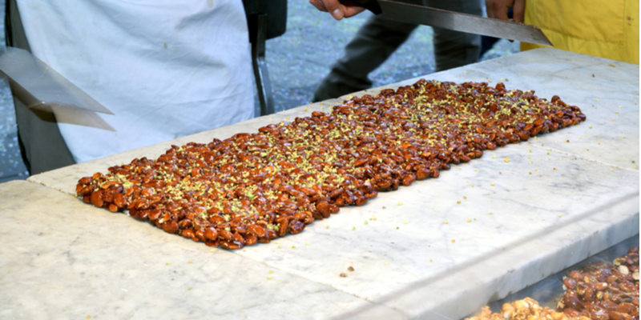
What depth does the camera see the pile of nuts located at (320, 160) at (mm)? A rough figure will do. approx. 1064 mm
